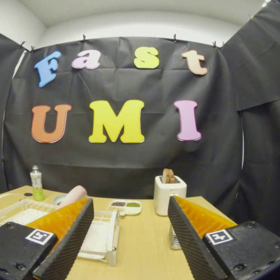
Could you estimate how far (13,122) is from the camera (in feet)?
2.877

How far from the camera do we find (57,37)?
3.306 feet

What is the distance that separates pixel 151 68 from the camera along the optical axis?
39.85 inches

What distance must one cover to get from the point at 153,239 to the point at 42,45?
6.254 feet

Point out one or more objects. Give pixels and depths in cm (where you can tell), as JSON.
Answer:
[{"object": "dish rack", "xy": [103, 237], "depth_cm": 37.9}, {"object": "wooden table", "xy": [138, 258]}, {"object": "small dish tray", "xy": [127, 207], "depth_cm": 68.0}, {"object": "pink roll", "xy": [72, 196]}, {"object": "white toaster", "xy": [169, 194]}, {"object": "green bottle", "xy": [37, 184], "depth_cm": 62.9}]

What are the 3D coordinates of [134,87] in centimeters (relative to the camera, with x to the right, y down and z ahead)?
(-4.0, -42.1, 99.8)

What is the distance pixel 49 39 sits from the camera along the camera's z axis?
1003 mm

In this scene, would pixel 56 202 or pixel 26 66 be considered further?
pixel 26 66

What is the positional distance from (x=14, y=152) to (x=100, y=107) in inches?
32.63

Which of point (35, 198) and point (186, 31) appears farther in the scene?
point (186, 31)

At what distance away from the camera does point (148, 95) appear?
3.290ft

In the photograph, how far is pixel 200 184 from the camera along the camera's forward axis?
3.086 ft

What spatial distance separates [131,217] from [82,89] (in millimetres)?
968

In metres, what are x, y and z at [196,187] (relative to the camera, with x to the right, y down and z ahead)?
(0.385, 0.367, 0.941)

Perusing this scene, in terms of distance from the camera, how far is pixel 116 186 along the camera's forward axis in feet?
3.023

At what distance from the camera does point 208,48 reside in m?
1.013

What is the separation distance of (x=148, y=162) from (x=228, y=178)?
0.601m
